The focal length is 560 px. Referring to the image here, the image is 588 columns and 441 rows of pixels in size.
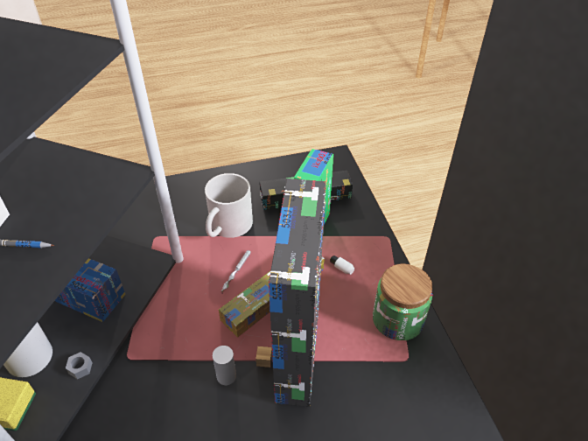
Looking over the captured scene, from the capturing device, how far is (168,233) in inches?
37.51

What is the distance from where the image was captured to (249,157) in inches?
90.24

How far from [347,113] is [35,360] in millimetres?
1917

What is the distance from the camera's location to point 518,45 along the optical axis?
1.050 m

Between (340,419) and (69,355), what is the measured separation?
432 mm

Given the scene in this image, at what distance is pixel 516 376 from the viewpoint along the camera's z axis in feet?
4.209

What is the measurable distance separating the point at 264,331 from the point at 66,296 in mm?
328

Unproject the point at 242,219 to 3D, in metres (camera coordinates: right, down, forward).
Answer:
(-0.095, -0.002, 1.030)

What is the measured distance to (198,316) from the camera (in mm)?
930

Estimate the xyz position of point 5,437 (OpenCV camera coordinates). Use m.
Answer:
(-0.342, 0.257, 0.655)

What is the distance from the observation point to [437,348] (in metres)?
0.893

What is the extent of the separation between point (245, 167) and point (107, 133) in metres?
1.427

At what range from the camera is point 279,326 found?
2.215 ft

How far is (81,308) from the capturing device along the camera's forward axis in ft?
2.987

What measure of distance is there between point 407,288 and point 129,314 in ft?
1.495

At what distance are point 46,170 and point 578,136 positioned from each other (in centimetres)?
86.3

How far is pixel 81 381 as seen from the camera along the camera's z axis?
84.0cm

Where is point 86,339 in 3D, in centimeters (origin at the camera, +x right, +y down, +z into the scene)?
(-33.4, 19.2, 89.0)
